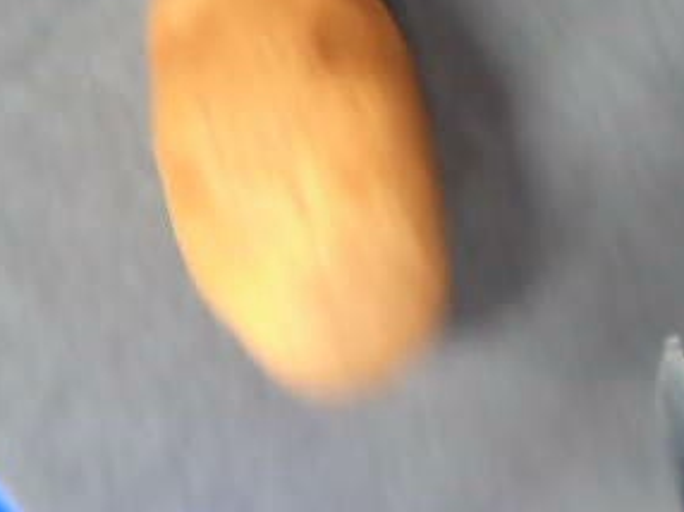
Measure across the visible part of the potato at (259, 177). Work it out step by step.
Actual size ~ 5.7 cm
Edge pixels: (165, 201), (432, 134)
Size in the image = sqrt((432 - 165)**2 + (201 - 134)**2) = 275 px
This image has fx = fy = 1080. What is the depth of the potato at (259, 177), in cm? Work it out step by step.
Distance from the camera = focal length * actual size / size in the image = 1080 * 5.7 / 275 = 22.4 cm
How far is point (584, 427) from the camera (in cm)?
24.1
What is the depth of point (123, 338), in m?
0.27
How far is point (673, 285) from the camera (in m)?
0.24
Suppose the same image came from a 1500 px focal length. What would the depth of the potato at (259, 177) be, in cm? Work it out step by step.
Distance from the camera = focal length * actual size / size in the image = 1500 * 5.7 / 275 = 31.1 cm
